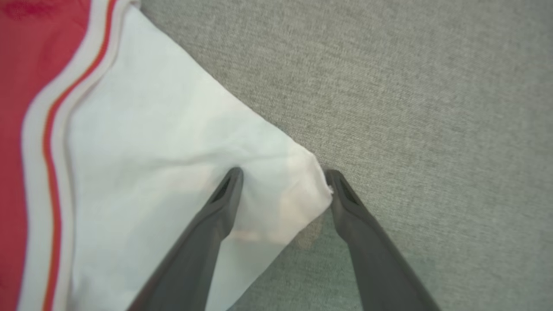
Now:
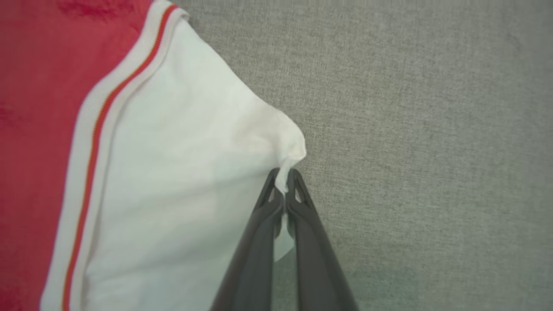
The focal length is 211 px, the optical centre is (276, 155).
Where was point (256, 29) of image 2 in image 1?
[394, 117]
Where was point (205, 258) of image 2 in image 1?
out of view
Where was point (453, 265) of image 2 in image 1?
out of view
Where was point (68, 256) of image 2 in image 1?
out of view
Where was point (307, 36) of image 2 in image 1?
[447, 130]
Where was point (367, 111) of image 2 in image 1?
[489, 219]
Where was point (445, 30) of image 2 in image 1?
out of view
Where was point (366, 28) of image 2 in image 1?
[506, 125]
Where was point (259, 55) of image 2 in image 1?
[393, 149]
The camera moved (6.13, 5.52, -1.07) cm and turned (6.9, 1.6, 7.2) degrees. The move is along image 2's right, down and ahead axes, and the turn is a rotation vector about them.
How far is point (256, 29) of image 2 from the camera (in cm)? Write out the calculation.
Same point in image 1: (394, 117)
Lens distortion: small
Without the rotation = (394, 117) rotated by (-6.9, -1.6, -7.2) degrees = (380, 130)
Shift in x = 380 − 256 = 124 px
Pixels from centre = 380 − 276 = 104 px
Depth = (focal length × move right − pixels from centre × move ahead) / shift = (211 × 6.13 − 104 × (-1.07)) / 124 = (1293.43 − (-111.28)) / 124 = 1404.71 / 124 = 11.3 cm
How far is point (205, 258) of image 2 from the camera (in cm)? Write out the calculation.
Same point in image 1: out of view, so can't triangulate
Estimated depth ≈ 10.2 cm
